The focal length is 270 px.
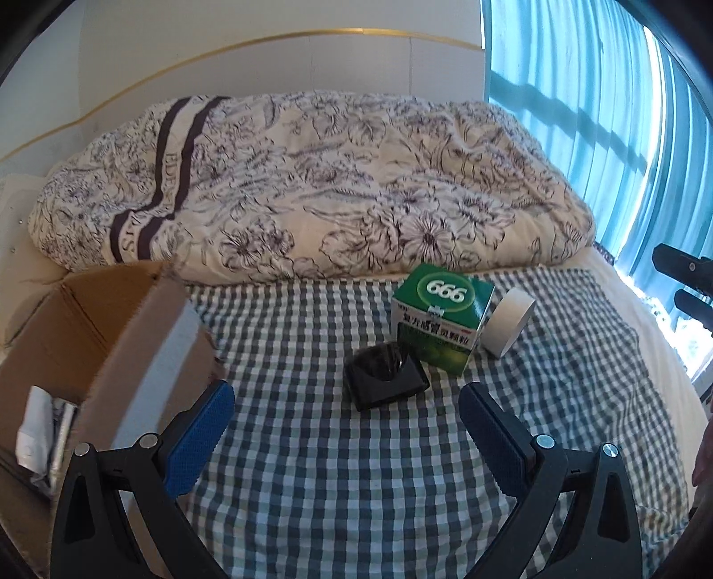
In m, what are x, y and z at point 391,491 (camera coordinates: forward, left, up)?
(0.188, -0.038, -0.155)

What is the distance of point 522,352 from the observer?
283mm

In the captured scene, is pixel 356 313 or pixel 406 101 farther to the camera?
pixel 406 101

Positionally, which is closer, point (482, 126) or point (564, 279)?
point (564, 279)

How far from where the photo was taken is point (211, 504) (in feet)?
0.562

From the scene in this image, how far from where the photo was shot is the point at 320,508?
0.178 m

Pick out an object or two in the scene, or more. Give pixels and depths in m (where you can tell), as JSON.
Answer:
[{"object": "white tape roll", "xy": [510, 323], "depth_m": 0.245}, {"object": "floral duvet", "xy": [312, 187], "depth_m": 0.453}, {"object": "green medicine box", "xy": [441, 316], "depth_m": 0.239}, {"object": "checked cloth", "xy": [357, 468], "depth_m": 0.208}, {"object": "teal curtain", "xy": [602, 134]}, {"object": "cardboard box", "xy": [112, 352]}]

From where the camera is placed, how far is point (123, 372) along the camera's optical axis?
128 millimetres

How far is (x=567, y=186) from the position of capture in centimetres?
39.7

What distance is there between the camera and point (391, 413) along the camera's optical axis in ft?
0.817

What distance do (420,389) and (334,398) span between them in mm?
85

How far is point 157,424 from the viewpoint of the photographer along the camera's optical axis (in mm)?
150

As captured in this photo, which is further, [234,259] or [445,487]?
[234,259]

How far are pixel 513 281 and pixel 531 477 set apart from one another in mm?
389

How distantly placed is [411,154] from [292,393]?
48.7 cm

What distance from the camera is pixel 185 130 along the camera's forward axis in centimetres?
50.9

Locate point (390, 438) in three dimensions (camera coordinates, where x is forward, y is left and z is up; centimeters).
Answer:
(22.9, -4.1, -12.2)

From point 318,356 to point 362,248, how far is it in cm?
16.5
